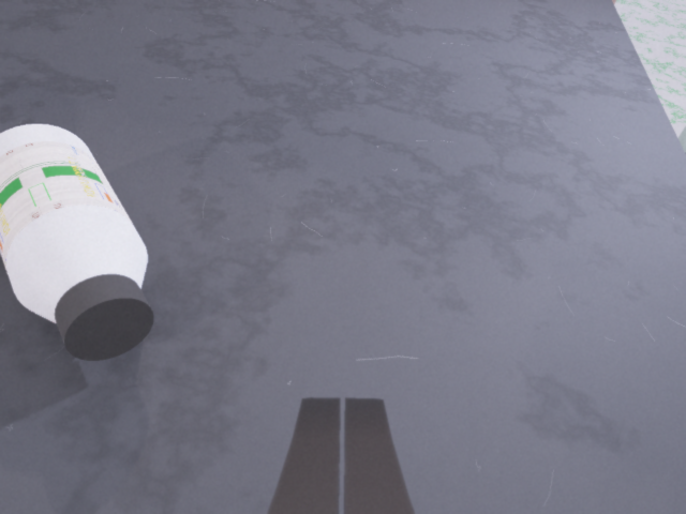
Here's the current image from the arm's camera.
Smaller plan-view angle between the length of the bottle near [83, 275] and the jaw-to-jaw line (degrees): 55°
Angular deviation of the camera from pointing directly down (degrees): 48°
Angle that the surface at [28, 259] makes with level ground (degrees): 52°
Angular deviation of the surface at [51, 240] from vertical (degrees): 56°
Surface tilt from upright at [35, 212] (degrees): 68°
